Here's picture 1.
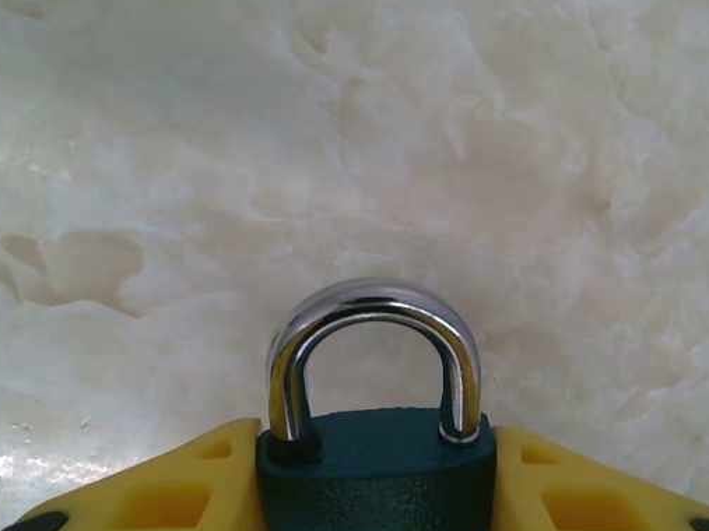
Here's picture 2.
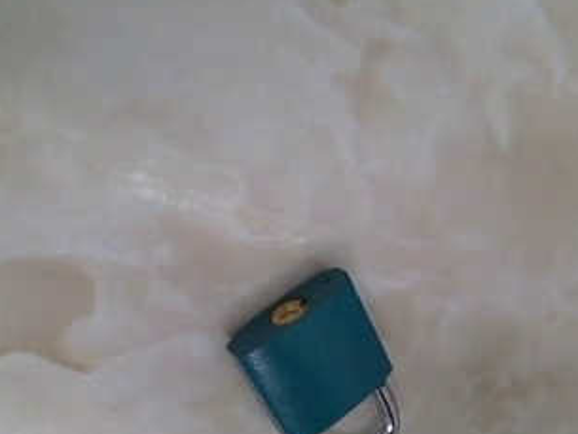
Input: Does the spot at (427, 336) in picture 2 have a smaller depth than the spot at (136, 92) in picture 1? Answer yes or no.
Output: No.
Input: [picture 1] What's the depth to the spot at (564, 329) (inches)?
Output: 10.3 inches.
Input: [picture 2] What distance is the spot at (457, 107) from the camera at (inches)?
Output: 8.5 inches.
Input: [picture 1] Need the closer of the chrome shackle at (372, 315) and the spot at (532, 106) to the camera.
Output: The chrome shackle at (372, 315).
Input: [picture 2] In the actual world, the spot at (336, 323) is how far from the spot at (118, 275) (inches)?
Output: 2.2 inches.
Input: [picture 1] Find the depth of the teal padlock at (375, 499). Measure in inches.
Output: 3.2 inches.
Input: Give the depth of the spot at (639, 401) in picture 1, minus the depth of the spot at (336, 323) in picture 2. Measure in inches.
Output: 3.9 inches.
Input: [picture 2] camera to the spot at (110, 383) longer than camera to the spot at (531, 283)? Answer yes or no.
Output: No.
